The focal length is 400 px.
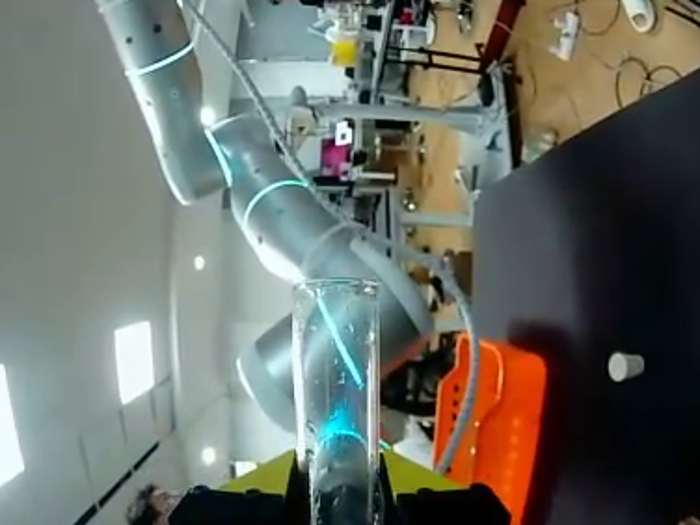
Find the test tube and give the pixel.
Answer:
[336,371]

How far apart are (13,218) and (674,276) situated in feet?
7.92

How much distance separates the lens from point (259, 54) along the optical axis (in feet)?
17.68

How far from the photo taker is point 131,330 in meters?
2.81

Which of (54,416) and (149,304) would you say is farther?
(149,304)

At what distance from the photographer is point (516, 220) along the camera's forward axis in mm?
498

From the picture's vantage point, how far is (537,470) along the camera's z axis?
1.240 ft

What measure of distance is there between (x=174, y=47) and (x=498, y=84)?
200.7 centimetres

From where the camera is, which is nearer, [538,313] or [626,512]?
[626,512]

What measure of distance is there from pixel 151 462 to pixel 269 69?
5.41 meters

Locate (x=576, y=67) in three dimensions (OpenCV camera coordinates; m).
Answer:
(0.959, -0.857, 1.343)

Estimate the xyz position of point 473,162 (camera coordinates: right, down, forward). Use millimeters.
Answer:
(775, -637, 2357)

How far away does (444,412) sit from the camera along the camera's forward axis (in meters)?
0.52

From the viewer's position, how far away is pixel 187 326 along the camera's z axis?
3916 millimetres

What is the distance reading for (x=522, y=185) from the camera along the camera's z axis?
0.48m

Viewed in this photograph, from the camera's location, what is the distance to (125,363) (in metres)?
2.65

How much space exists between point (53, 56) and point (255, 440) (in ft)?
16.84

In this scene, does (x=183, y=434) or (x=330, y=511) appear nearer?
(x=330, y=511)
